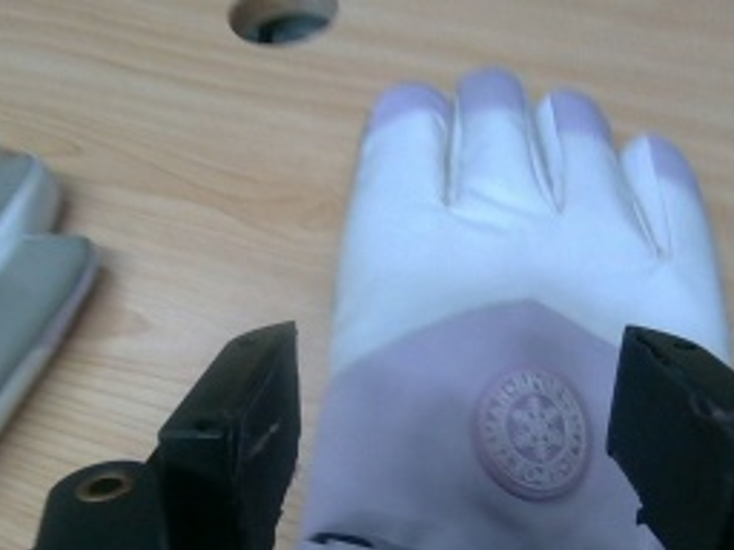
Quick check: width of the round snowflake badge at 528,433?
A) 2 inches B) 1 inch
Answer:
B) 1 inch
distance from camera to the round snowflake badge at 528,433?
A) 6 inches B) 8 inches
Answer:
A) 6 inches
